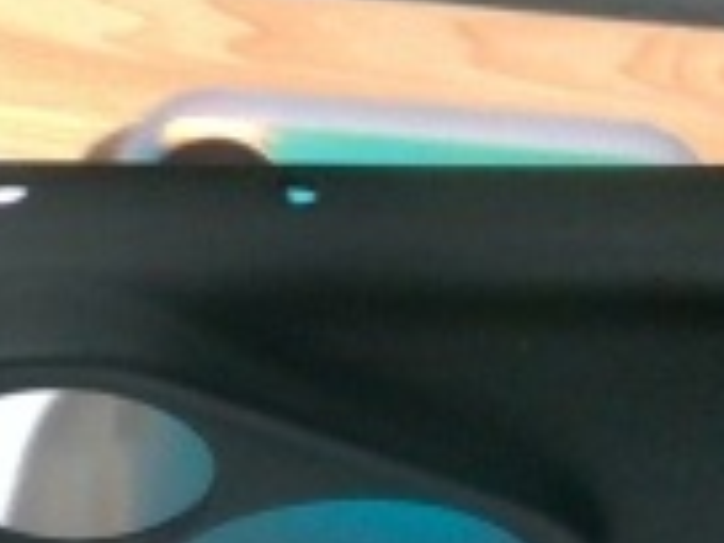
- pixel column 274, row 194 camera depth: 7cm.
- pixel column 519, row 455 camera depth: 8cm.
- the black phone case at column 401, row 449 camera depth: 8cm.
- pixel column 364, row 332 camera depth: 7cm.
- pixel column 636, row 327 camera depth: 7cm.
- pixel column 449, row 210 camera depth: 7cm.
